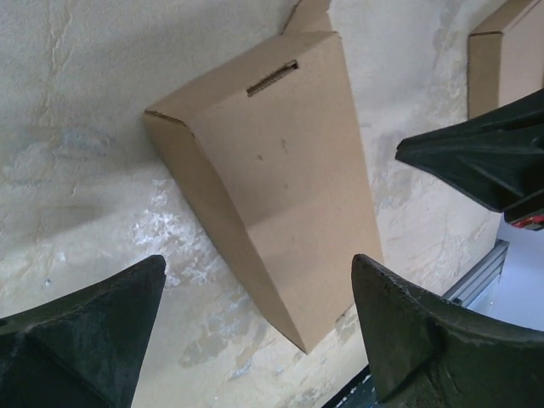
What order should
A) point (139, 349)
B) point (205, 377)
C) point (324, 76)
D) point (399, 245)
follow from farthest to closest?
point (399, 245) > point (205, 377) > point (324, 76) > point (139, 349)

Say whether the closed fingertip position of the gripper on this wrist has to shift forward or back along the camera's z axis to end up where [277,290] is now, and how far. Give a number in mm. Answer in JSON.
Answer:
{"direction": "forward", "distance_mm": 43}

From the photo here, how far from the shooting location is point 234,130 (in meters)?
0.14

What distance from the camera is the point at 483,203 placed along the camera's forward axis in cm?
22.6

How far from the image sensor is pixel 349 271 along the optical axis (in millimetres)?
226

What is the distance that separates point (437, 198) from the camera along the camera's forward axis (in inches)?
16.03

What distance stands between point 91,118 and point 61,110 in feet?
0.04

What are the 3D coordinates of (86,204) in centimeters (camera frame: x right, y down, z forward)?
(-9.3, -0.1, 16.1)

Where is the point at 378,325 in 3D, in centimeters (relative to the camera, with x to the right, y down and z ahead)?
(3.5, 4.0, 11.1)

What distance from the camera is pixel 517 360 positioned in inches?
1.95

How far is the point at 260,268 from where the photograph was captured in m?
0.18

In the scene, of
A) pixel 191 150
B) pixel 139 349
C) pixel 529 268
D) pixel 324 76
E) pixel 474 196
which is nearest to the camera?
pixel 139 349

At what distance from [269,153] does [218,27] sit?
0.08 metres

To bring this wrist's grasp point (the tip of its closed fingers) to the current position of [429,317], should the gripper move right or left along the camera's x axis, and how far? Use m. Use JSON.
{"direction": "right", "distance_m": 0.045}

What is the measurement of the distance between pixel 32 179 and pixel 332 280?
17.3 cm

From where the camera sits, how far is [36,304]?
6.28 inches

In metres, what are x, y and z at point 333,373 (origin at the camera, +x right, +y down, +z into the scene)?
(0.065, 0.189, 0.373)

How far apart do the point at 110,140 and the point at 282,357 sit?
0.24m

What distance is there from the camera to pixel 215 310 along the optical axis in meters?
0.23

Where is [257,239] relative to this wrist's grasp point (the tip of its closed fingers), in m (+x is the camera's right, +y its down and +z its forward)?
(-0.002, -0.008, 0.020)

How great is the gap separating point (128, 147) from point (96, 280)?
2.87 inches

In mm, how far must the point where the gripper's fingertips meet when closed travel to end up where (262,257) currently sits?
26

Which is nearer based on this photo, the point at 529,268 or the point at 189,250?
the point at 189,250

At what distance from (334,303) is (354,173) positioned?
0.297 feet

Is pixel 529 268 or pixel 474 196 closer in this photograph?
pixel 474 196

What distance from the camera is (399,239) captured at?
375 millimetres

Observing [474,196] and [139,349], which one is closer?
[139,349]
